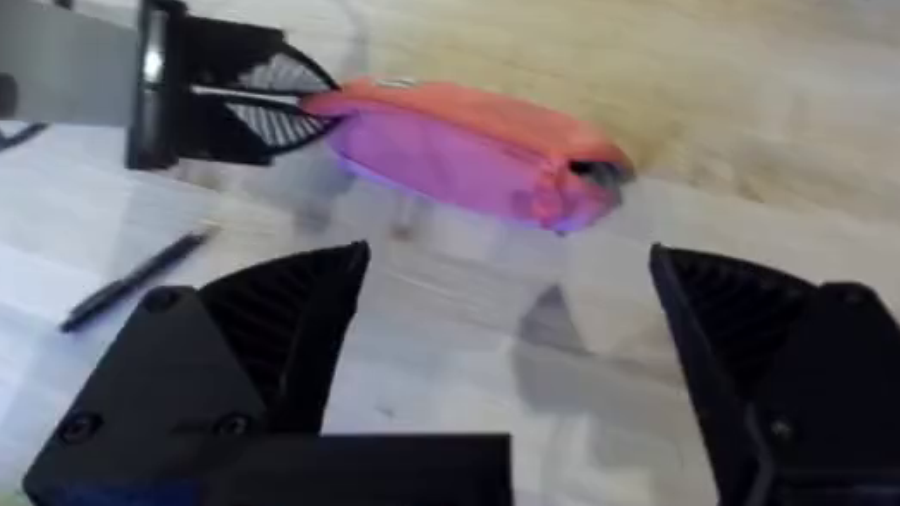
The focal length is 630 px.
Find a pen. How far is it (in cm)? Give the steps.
Location: (135, 279)
Endpoints: (60, 329), (212, 227)
Apparent span = sqrt((212 - 60)^2 + (329 - 227)^2) = 183 px
Actual span: about 14.3 cm
Distance = focal length * actual span / apparent span = 630 * 14.3 / 183 = 49.2 cm
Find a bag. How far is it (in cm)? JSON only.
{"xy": [460, 150], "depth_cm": 39.5}
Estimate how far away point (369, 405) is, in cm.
45.3
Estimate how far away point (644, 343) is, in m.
0.429
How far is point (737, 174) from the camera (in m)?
0.442
